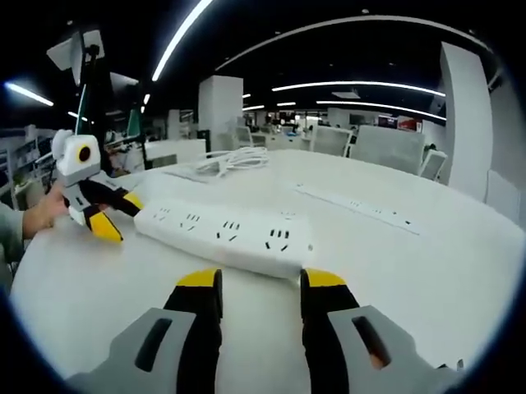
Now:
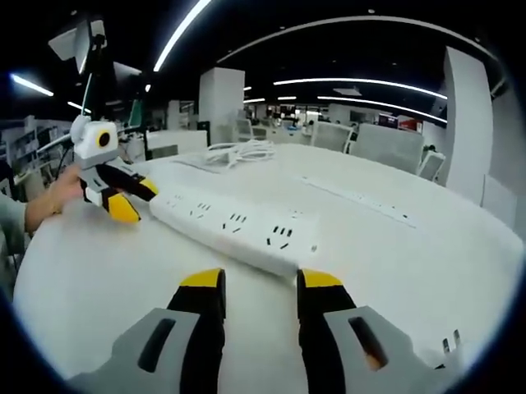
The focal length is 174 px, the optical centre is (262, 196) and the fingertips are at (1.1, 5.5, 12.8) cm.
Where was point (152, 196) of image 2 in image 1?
[137, 211]
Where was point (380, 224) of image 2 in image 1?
[378, 232]
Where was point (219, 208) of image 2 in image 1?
[210, 218]
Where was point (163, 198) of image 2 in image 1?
[149, 212]
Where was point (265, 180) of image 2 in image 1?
[256, 189]
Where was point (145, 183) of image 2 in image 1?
[129, 198]
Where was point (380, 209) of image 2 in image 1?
[379, 216]
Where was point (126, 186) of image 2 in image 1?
[111, 201]
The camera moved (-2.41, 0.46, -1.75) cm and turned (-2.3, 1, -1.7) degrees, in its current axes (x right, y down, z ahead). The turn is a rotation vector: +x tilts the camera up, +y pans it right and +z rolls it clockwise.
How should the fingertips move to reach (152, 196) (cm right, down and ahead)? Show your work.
Same point in image 1: (137, 211)
Lens distortion: too large to triangulate
Depth by eye ≈ 21.8 cm
Right of the camera ≈ -16.1 cm
Down from the camera ≈ 0.0 cm
Offset = (right, down, depth) - fingertips = (-16.1, 0.0, 21.8) - (1.1, 5.5, 12.8) = (-17.2, -5.5, 9.0) cm
Is that point where the fingertips would close? no
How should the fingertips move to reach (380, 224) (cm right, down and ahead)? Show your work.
Same point in image 1: (378, 232)
Lens distortion: too large to triangulate
Depth by eye ≈ 21.3 cm
Right of the camera ≈ 17.4 cm
Down from the camera ≈ 4.1 cm
Offset = (right, down, depth) - fingertips = (17.4, 4.1, 21.3) - (1.1, 5.5, 12.8) = (16.3, -1.4, 8.5) cm
Is that point where the fingertips would close? no
